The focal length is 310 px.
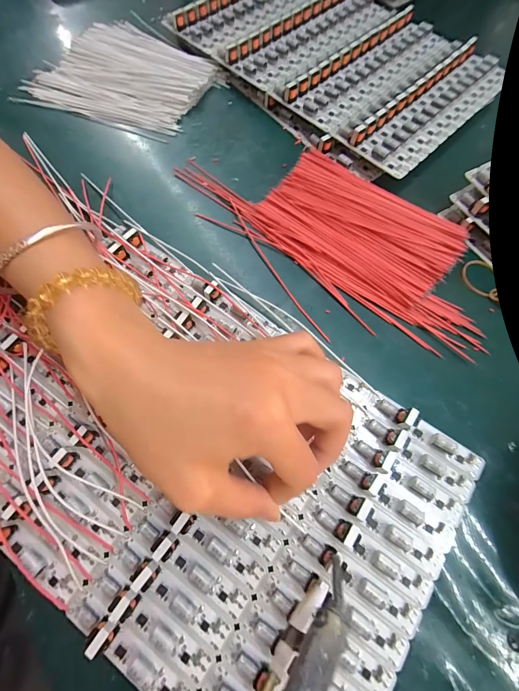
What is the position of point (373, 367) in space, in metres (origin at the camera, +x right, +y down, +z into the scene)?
(0.077, 0.015, 0.210)

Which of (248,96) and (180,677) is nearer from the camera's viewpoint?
(180,677)

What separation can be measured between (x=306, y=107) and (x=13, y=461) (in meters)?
0.337

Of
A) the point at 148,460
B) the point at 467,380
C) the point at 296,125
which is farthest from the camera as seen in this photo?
the point at 296,125

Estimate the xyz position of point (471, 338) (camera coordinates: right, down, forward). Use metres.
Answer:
(0.148, -0.005, 0.215)

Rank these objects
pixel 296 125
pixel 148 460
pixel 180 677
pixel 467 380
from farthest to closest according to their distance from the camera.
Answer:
1. pixel 296 125
2. pixel 467 380
3. pixel 180 677
4. pixel 148 460

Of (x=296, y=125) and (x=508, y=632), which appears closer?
(x=508, y=632)

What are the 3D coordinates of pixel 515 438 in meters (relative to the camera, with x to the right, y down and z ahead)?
(0.161, 0.058, 0.194)

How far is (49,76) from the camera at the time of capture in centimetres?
30.6

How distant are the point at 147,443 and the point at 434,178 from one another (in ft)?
1.087

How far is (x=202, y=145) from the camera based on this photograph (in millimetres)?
275

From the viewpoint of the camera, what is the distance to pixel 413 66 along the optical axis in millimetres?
292

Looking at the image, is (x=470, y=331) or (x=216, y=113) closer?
(x=470, y=331)

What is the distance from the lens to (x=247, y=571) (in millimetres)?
165

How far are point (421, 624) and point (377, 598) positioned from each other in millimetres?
30

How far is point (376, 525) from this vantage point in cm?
17.3

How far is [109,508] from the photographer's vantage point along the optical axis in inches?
6.87

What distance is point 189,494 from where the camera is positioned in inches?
4.82

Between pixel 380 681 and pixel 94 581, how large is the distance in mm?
151

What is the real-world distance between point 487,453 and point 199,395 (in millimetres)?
185

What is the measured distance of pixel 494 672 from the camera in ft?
0.511

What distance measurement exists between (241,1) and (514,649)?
0.533 m

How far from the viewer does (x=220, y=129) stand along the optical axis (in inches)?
11.04
